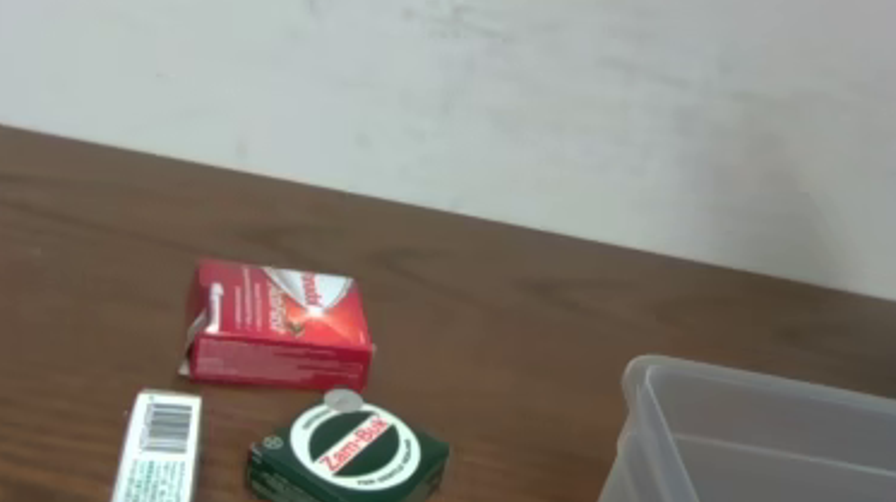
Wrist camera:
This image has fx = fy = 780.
1. If you covered the right half of this photo with your hand, would most of the red box at (x=277, y=320) still be visible?
Yes.
2. Relative to the red box at (x=277, y=320), is the camera's pointing error a rightward one?
Yes.
